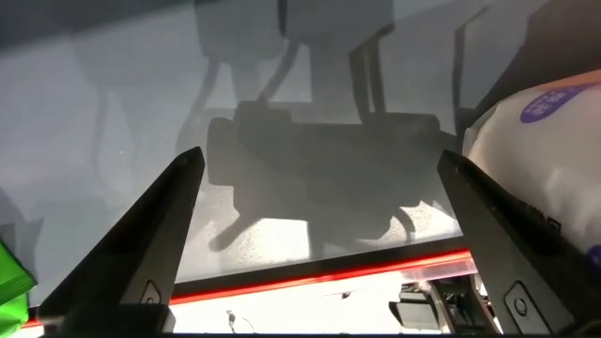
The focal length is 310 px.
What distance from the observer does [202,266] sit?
0.509 ft

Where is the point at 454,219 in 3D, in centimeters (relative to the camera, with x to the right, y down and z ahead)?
(7.3, 2.2, 14.7)

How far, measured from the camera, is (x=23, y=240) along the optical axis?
15.7 cm

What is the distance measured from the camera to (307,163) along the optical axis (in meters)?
0.145

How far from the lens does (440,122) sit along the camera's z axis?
139 millimetres

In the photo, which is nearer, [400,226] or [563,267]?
[563,267]

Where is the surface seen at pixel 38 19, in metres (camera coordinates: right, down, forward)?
(-0.117, -0.068, 0.138)

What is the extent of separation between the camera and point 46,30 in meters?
0.138

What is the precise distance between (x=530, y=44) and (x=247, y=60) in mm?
120

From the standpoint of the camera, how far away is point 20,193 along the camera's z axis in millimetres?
153

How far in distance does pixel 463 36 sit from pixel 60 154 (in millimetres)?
192

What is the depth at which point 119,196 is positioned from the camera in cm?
15.0

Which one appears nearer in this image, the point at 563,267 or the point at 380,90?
the point at 563,267

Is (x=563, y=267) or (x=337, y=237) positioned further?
(x=337, y=237)

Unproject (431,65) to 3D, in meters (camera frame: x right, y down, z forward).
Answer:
(0.056, -0.046, 0.134)

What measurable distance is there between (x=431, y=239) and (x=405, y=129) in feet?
0.180

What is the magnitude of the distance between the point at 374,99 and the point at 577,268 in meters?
0.091

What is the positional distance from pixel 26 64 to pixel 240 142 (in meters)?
0.104

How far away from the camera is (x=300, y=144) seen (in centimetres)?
14.3

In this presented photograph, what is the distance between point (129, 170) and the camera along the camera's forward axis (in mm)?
148

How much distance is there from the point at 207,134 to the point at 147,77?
0.037m
